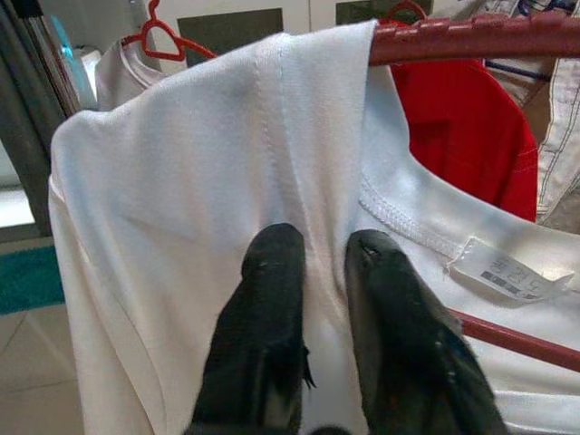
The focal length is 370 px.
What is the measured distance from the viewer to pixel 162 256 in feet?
0.423

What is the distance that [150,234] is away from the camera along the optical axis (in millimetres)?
125

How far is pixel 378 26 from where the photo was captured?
0.267 ft

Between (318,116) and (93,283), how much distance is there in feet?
0.360

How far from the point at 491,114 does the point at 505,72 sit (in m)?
0.202

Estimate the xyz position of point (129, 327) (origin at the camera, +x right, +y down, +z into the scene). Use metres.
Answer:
(-0.065, 0.043, 0.144)

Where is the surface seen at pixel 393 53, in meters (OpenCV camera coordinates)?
(0.022, -0.037, 0.081)

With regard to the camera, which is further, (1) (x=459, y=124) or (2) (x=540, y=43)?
(1) (x=459, y=124)

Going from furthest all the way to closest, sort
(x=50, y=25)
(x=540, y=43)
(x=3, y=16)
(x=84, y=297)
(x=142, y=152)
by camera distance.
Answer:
1. (x=3, y=16)
2. (x=50, y=25)
3. (x=84, y=297)
4. (x=142, y=152)
5. (x=540, y=43)

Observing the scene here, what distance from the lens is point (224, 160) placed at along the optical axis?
0.100 m

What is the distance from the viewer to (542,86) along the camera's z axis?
0.476 m

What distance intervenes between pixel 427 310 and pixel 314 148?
0.047 m

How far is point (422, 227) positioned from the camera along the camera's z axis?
121mm

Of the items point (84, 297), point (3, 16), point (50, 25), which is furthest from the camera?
point (3, 16)

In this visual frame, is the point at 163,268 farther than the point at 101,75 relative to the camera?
No

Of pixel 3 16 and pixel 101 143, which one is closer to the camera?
pixel 101 143

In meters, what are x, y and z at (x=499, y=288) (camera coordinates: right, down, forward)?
(0.071, 0.024, 0.128)

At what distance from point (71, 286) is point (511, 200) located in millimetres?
394

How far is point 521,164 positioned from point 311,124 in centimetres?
35.3

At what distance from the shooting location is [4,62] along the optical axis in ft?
3.217

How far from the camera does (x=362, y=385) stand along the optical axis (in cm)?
7.2

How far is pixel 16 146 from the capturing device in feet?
3.636
